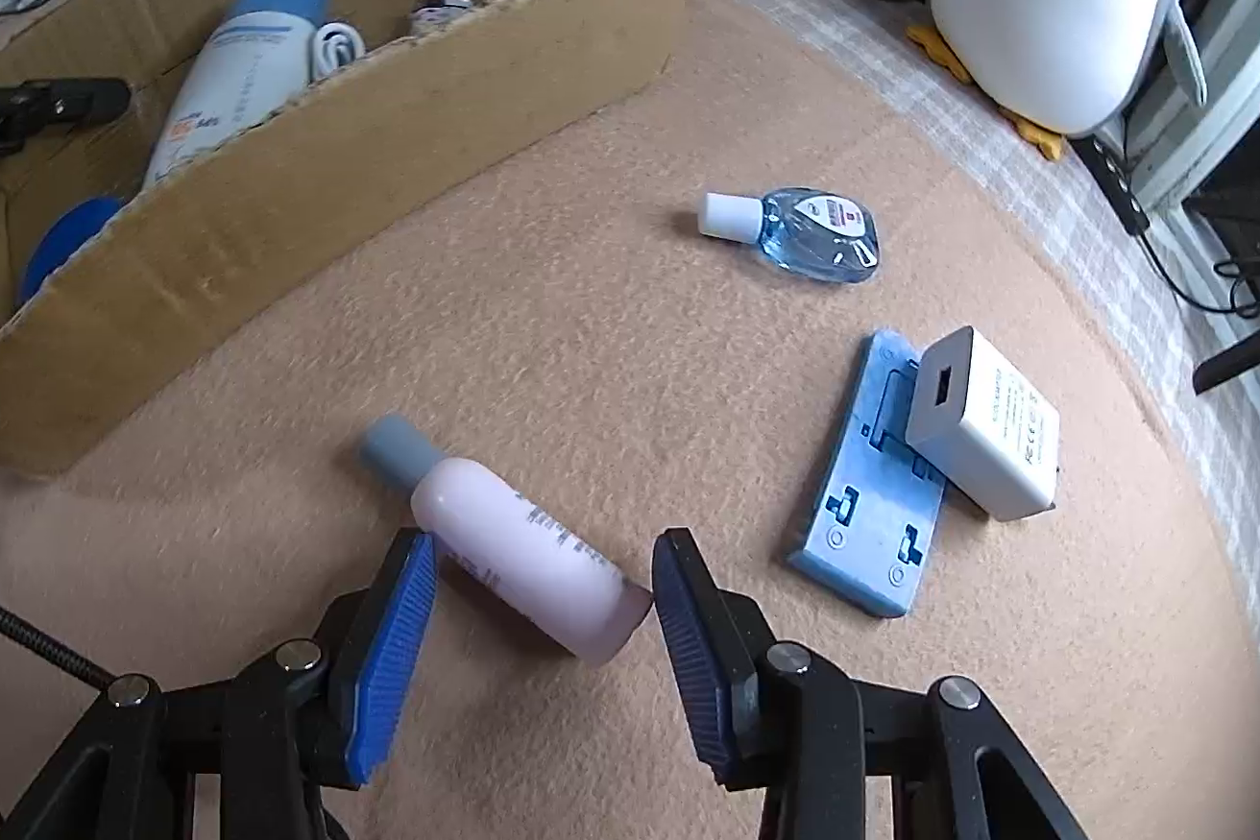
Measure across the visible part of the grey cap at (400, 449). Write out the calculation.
Actual size ≈ 1.4 cm
Opposite edges: (379, 475), (418, 430)
Apparent size = √((418 − 379)² + (475 − 430)²) = 60 px
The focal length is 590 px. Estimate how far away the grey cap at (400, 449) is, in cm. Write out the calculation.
Distance = focal length × actual size ÷ apparent size = 590 × 1.4 ÷ 60 = 13.8 cm
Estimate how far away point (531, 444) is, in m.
0.144
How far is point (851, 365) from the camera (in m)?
0.154
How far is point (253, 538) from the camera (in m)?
0.133
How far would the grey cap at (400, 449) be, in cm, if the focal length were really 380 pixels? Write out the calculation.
Distance = focal length × actual size ÷ apparent size = 380 × 1.4 ÷ 60 = 8.9 cm
